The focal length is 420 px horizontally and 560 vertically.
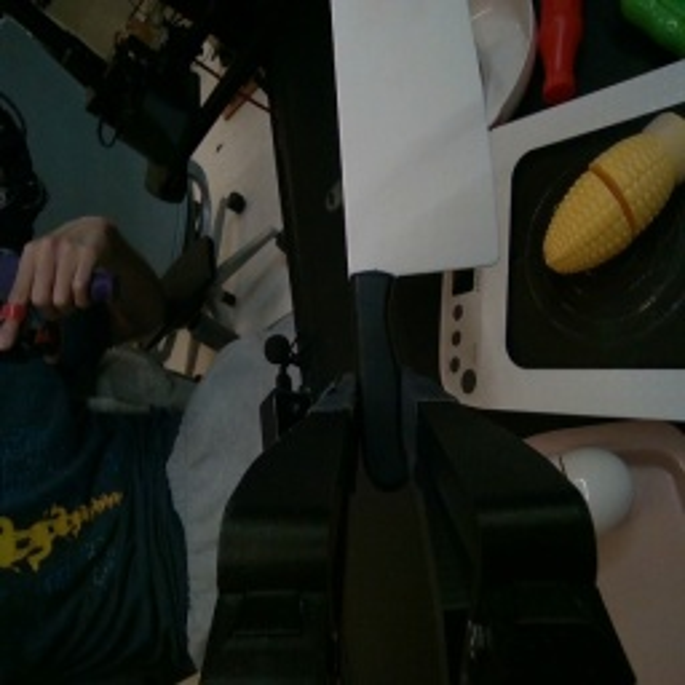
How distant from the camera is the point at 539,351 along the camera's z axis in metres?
0.290

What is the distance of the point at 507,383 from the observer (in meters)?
0.298

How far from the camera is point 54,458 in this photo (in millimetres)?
853

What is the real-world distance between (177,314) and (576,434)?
3.589 ft

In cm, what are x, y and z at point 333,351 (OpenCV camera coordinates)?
(-1.2, 0.8, 54.8)

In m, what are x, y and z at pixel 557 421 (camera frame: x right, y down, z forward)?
(0.150, 0.040, 0.290)

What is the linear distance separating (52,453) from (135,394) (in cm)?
35.4

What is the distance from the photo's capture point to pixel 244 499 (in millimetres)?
78

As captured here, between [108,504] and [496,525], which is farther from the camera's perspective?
[108,504]

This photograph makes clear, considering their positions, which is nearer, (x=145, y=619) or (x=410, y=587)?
(x=410, y=587)

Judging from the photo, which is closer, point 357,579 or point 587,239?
point 587,239

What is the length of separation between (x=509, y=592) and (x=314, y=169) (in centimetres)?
63.0

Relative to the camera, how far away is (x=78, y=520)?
2.833ft

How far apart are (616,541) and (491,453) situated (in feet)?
0.761

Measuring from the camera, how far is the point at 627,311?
0.835 feet

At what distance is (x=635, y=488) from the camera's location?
0.257 m

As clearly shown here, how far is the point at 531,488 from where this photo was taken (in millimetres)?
77
